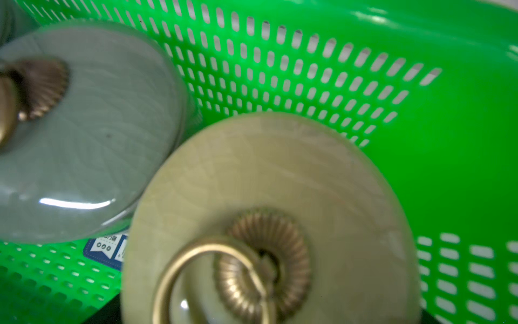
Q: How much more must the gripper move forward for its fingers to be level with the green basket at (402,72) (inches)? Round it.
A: 1 in.
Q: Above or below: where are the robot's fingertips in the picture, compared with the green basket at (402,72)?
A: Below.
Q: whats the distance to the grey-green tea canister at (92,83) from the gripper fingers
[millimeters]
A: 98 mm.
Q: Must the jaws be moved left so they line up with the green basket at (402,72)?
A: No.
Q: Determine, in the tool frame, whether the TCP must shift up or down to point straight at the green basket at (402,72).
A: Up.
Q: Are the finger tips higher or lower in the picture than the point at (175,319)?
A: Higher.
